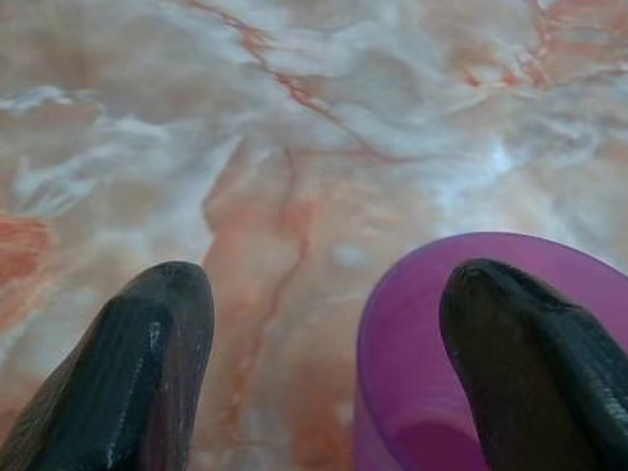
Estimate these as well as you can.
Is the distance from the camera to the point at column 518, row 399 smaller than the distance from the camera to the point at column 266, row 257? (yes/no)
Yes
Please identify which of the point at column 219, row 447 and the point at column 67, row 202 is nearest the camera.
The point at column 219, row 447
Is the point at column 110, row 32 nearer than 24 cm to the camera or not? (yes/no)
No
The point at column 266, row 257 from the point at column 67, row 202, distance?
9.5 cm
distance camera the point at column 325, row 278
24.1 cm
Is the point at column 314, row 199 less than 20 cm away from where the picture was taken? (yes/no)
No
